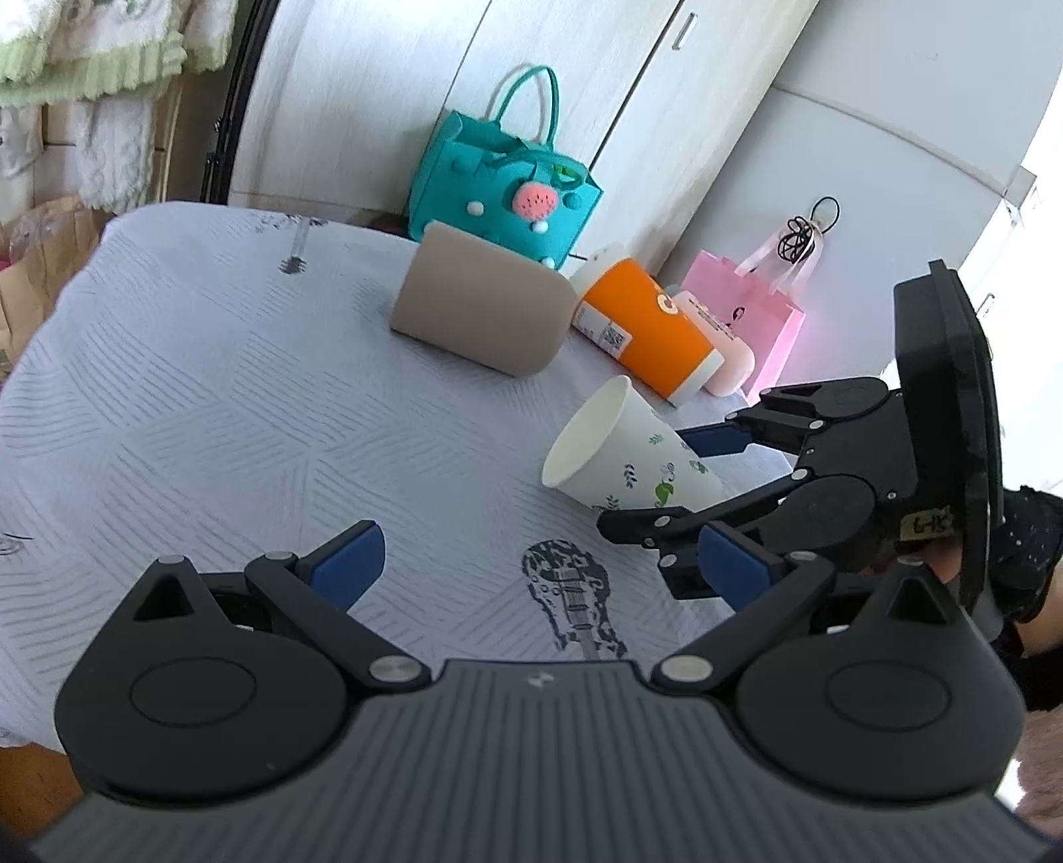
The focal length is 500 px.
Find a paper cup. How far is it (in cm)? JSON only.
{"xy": [618, 457], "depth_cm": 21.9}
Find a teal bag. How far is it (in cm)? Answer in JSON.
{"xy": [507, 190], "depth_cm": 71.8}
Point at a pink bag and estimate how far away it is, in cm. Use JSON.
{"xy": [762, 313], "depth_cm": 88.5}
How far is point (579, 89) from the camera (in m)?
0.811
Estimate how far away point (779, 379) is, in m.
0.907
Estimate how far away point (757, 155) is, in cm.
99.9
